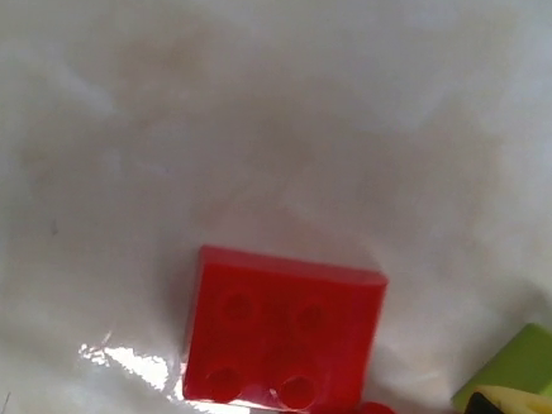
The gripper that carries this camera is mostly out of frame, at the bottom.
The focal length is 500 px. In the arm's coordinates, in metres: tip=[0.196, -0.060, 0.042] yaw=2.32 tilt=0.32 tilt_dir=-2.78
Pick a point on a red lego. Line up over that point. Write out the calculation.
Red lego: pixel (282, 329)
Spot straight below the gripper: (216, 369)
Gap right in the picture: about 0.015 m
Gap up in the picture: about 0.008 m
Picture right, in the arm's axes = (cos(yaw), sin(yaw)) = (cos(2.32), sin(2.32)) = (-0.681, 0.732)
Picture up, in the arm's axes = (-sin(yaw), cos(yaw)) = (-0.732, -0.681)
Move = gap right * picture right + gap up * picture up = 0.015 * (-0.681, 0.732) + 0.008 * (-0.732, -0.681) = (-0.016, 0.006) m
Target = tip + move = (0.196, -0.060) + (-0.016, 0.006) = (0.180, -0.054) m
Length of the move = sqrt((-0.016)^2 + 0.006^2) = 0.017 m
Lined up before moving (within 0.02 m)? 0.017 < 0.02, so yes
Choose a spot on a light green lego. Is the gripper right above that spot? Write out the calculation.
Light green lego: pixel (541, 363)
Spot straight below the gripper: (216, 369)
Gap right in the picture: about 0.081 m
Gap up in the picture: about -0.004 m
Picture right, in the arm's axes = (cos(yaw), sin(yaw)) = (cos(2.32), sin(2.32)) = (-0.681, 0.732)
Picture up, in the arm's axes = (-sin(yaw), cos(yaw)) = (-0.732, -0.681)
Move = gap right * picture right + gap up * picture up = 0.081 * (-0.681, 0.732) + (-0.004) * (-0.732, -0.681) = (-0.052, 0.062) m
Target = tip + move = (0.196, -0.060) + (-0.052, 0.062) = (0.144, 0.002) m
Length of the move = sqrt((-0.052)^2 + 0.062^2) = 0.081 m
Lined up (within 0.02 m)? 0.081 >= 0.02, so no
